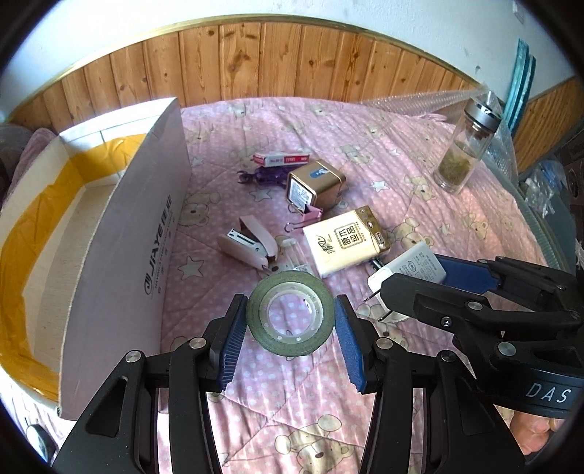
(1) Tell me how far it is between the surface at (x=477, y=255) and the surface at (x=97, y=229). In cm, please.
Solution: Close to 43.1 cm.
(2) For this image, is the surface at (x=477, y=255) less than 50 cm away from the camera? (yes/no)
Solution: yes
(3) What is the depth value of the surface at (x=423, y=244) (cm)?
Solution: Estimated at 12.0 cm.
(4) At what distance from the camera does the surface at (x=318, y=313) appear (cm)?
Solution: Estimated at 11.7 cm.
(5) Estimate how far the surface at (x=374, y=94) lies from the surface at (x=447, y=309) in the physical scene. In cm, please.
Solution: Straight line: 63.8 cm.
